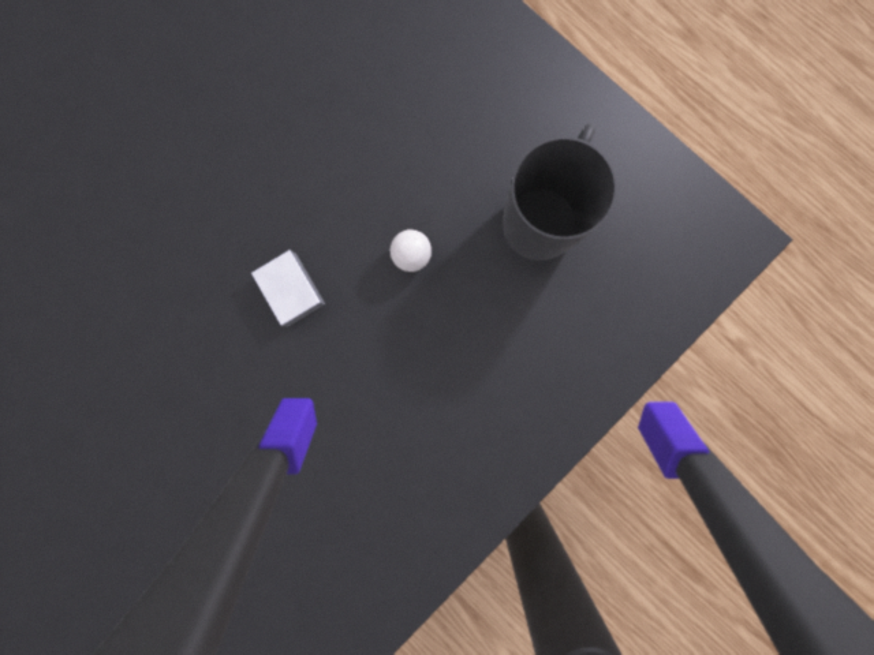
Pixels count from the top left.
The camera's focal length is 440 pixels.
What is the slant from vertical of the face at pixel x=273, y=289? 90°
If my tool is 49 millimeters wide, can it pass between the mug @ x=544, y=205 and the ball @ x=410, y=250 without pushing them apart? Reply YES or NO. YES
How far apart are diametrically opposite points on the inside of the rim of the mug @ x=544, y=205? 83 millimeters
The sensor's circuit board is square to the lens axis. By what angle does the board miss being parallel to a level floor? 4°
